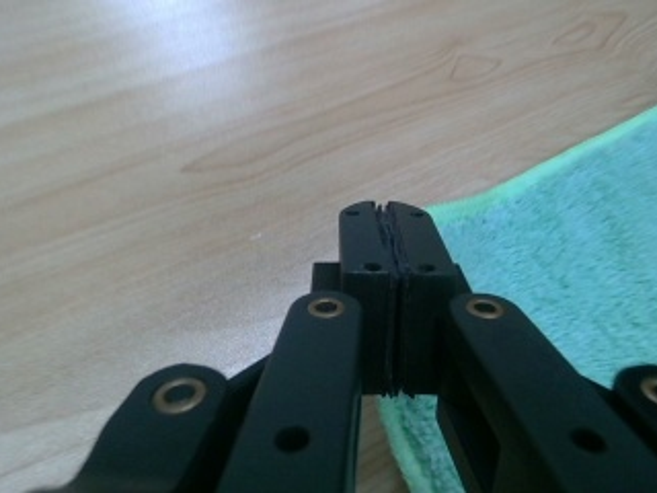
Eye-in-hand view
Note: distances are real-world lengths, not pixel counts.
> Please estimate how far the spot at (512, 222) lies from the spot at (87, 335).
That's roughly 148 mm.
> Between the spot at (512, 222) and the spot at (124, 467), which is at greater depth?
It's the spot at (512, 222).
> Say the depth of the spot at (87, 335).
The depth is 134 mm.
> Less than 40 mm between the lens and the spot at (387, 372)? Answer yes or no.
No.
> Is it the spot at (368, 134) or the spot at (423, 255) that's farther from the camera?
The spot at (368, 134) is farther.
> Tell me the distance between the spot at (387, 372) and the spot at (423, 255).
About 25 mm, straight-line.
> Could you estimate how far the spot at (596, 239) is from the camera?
It's about 163 mm away.
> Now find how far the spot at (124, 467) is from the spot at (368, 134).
My estimate is 153 mm.
